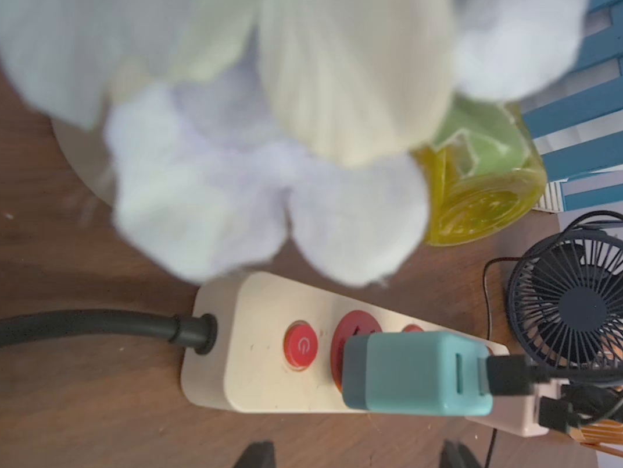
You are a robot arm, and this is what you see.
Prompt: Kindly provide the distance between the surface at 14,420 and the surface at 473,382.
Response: 14.5 cm

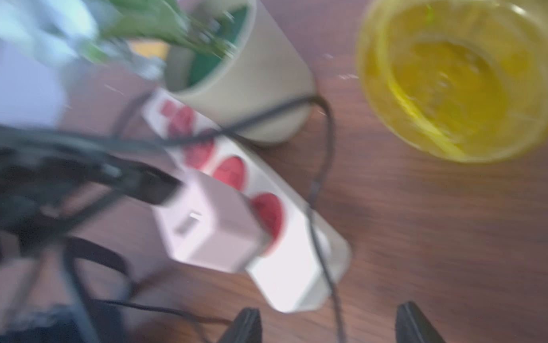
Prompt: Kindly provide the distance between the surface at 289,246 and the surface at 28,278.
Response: 44.6 cm

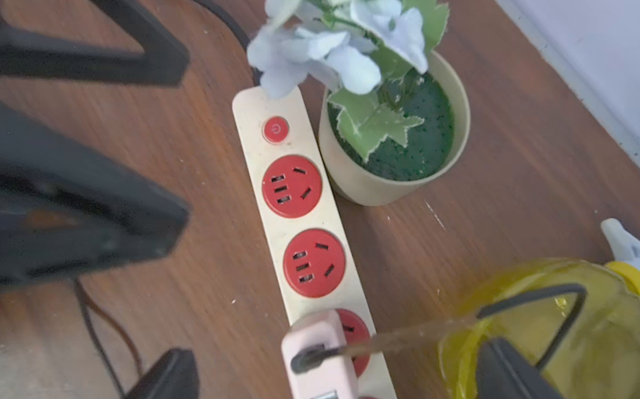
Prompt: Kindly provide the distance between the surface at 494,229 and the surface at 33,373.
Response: 31.1 cm

